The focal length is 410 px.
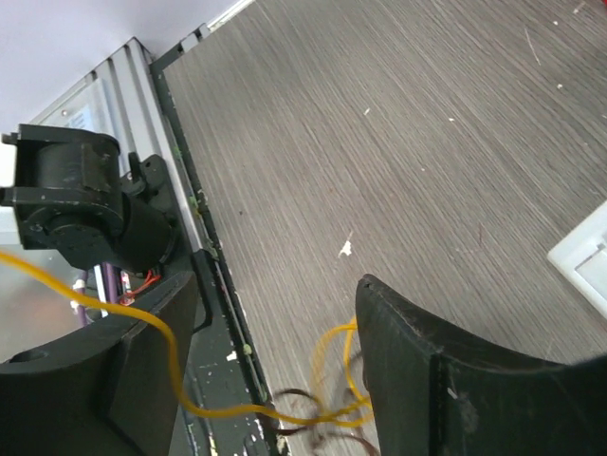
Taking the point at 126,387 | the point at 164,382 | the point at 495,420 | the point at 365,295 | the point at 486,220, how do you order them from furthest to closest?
the point at 486,220 → the point at 365,295 → the point at 164,382 → the point at 126,387 → the point at 495,420

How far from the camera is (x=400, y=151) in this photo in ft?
1.08

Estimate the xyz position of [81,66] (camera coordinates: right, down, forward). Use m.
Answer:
(-0.300, -0.217, 0.535)

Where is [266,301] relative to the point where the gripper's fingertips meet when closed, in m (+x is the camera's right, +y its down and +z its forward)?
(-0.019, 0.039, 0.180)

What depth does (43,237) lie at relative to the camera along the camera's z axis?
10.72 inches

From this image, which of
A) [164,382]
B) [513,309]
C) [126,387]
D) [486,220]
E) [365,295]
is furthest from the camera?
[486,220]

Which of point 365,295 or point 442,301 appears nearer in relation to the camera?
point 365,295

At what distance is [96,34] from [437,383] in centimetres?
59.2

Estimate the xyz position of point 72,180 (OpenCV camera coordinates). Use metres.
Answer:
(-0.155, -0.032, 0.267)

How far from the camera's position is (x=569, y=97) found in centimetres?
29.3

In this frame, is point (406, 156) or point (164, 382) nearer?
point (164, 382)

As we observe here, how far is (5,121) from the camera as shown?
550mm

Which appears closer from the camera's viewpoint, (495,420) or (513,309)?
(495,420)

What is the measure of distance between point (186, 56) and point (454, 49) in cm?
30.1

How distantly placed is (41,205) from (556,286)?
12.76 inches

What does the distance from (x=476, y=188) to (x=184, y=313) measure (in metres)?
0.24

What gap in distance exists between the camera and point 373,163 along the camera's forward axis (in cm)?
33.4

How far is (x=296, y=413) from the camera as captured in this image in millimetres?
289

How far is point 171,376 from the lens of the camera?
0.371 feet

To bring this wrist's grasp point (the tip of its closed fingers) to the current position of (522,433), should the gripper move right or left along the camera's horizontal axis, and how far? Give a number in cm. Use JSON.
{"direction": "right", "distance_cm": 4.0}

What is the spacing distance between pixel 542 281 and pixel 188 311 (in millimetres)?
224

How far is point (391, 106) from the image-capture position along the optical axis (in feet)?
1.14

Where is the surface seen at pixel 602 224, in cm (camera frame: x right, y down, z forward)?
(14.8, -0.2, 21.0)

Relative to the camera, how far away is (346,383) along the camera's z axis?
28.4 cm

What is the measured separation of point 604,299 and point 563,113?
139mm

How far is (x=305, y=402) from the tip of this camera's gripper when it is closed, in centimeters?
17.5

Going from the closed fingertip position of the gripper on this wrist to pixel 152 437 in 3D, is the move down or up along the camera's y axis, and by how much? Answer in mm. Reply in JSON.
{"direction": "down", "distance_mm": 31}
